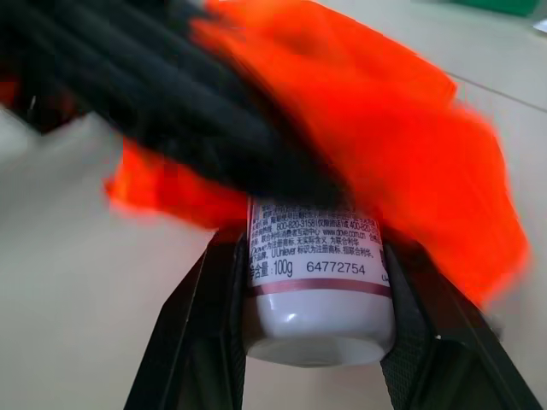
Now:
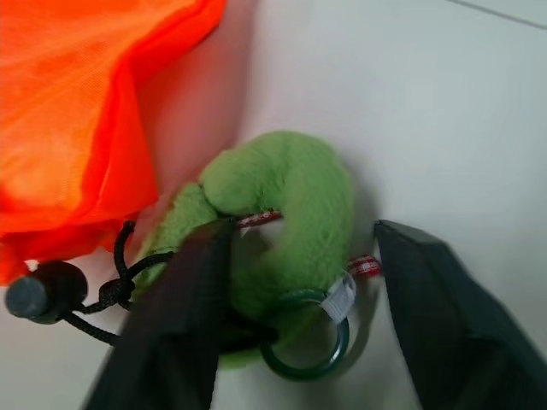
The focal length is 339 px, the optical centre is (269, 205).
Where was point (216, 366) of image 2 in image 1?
on the gripper
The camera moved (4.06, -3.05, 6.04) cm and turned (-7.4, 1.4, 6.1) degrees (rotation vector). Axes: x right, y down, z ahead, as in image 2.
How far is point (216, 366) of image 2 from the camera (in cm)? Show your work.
Match in image 1: it moves with the camera, so can't triangulate
Depth by eye ≈ 7.4 cm
